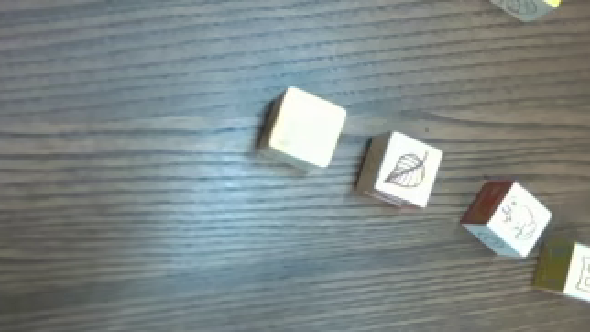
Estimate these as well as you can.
Give me the depth of the spot at 360,22.
1: 4.6 cm
2: 16.8 cm
3: 8.8 cm
4: 32.2 cm
4: 32.2 cm
Report the depth value at the spot at 349,188.
1: 229.4 cm
2: 118.2 cm
3: 60.9 cm
4: 31.4 cm
4: 31.4 cm
How much distance separates the camera from the spot at 409,166?
1: 48.6 cm
2: 28.9 cm
2: 28.9 cm
